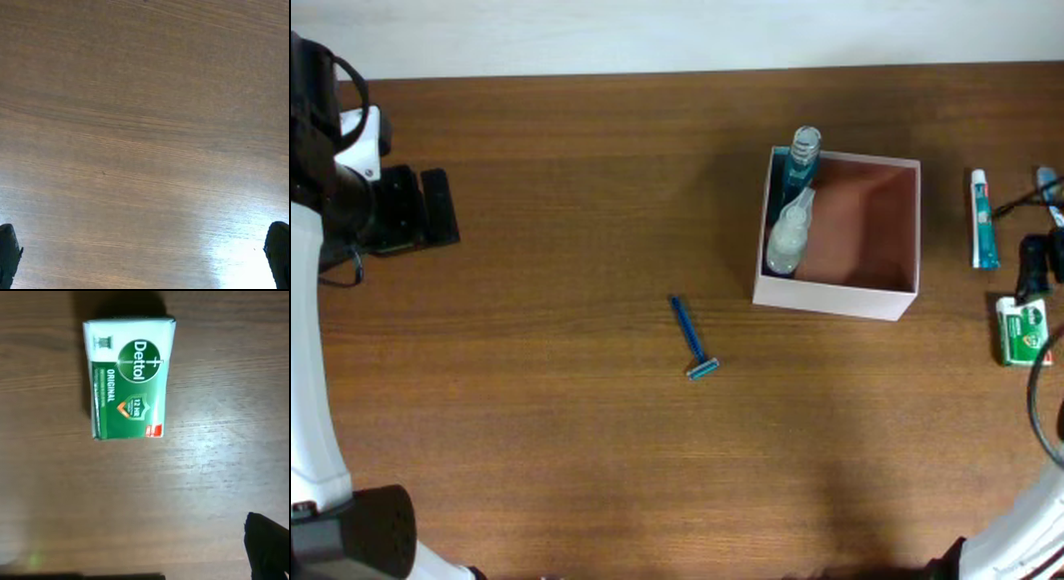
Straight-line range from the fingertips to the soap box at x=130, y=381: 4.1 inches.
